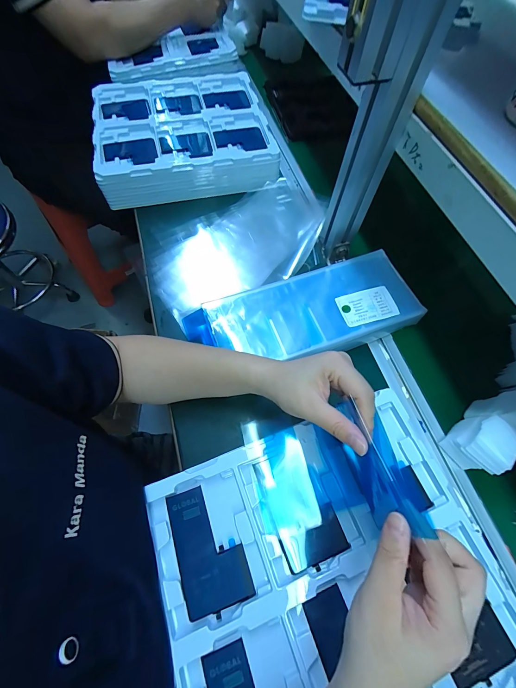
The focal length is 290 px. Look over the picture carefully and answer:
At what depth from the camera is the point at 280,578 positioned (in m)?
0.28

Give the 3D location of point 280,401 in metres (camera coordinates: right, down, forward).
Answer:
(0.021, 0.055, 0.277)

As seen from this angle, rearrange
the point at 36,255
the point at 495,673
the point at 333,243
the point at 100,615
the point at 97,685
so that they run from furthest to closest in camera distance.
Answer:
the point at 36,255
the point at 333,243
the point at 495,673
the point at 100,615
the point at 97,685

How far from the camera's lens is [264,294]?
422mm

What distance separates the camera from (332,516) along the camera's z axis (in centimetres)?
31.0

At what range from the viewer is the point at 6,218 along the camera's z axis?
1.00 m

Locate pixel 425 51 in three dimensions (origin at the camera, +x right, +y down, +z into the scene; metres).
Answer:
(0.152, -0.264, 0.262)

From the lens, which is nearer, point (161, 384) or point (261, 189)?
point (161, 384)

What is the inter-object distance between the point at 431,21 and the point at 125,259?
118.4 centimetres

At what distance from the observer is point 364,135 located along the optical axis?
0.33 meters

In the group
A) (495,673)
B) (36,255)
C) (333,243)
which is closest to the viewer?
(495,673)

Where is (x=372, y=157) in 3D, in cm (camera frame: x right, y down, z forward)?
(13.9, -22.6, 35.3)

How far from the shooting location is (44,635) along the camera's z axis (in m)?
0.16

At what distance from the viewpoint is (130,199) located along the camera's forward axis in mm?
527

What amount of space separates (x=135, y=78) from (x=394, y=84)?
1.954 ft

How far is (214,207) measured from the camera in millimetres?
551

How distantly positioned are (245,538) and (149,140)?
0.66 metres

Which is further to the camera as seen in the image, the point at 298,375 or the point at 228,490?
the point at 228,490

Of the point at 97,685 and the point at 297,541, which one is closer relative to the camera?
the point at 97,685

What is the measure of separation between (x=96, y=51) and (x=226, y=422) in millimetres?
865

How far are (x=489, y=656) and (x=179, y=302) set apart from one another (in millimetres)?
521

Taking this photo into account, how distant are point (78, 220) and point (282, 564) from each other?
1300 mm

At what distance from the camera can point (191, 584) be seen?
0.28 metres
